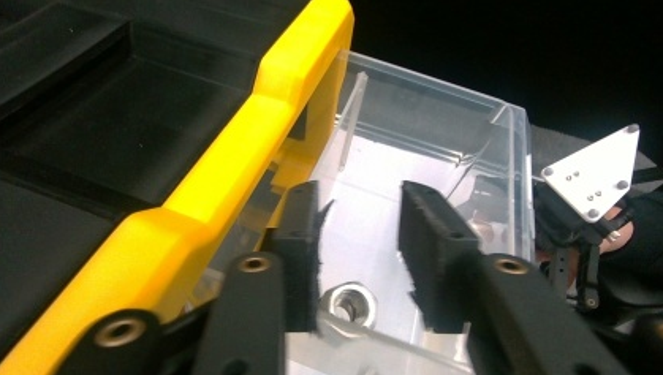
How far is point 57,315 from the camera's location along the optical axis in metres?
0.061

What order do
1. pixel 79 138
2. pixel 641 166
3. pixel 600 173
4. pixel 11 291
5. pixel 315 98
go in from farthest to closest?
pixel 641 166
pixel 600 173
pixel 315 98
pixel 79 138
pixel 11 291

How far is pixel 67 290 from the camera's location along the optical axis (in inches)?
2.52

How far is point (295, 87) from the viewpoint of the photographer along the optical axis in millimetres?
114

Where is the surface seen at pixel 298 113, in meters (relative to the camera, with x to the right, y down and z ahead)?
(-0.012, -0.026, 0.120)

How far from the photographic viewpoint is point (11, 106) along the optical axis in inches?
3.64

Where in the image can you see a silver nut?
[348, 306]

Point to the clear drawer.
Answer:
[437,147]

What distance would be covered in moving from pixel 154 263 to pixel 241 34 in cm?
8.7

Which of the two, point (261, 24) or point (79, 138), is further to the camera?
point (261, 24)

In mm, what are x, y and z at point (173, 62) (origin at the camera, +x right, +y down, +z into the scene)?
(-55, -43, 118)

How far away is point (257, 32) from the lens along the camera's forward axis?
0.404ft

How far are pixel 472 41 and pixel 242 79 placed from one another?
1316 mm

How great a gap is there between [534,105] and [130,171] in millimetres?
1565

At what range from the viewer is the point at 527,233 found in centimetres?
12.2

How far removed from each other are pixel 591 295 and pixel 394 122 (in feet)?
0.803

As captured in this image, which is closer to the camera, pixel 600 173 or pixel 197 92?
pixel 197 92

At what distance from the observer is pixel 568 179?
0.919 ft

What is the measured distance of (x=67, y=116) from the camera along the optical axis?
3.95 inches
